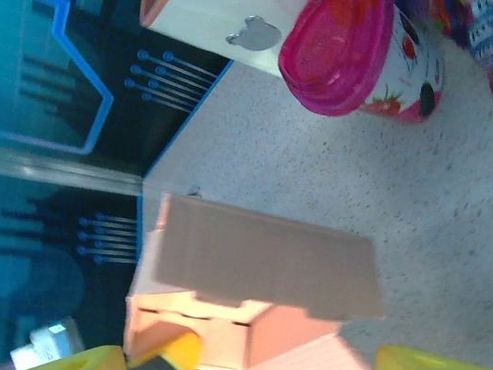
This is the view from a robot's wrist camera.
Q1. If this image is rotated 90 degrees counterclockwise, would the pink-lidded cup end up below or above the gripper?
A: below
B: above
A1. B: above

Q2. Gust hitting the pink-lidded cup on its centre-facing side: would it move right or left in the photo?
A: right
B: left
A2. A: right

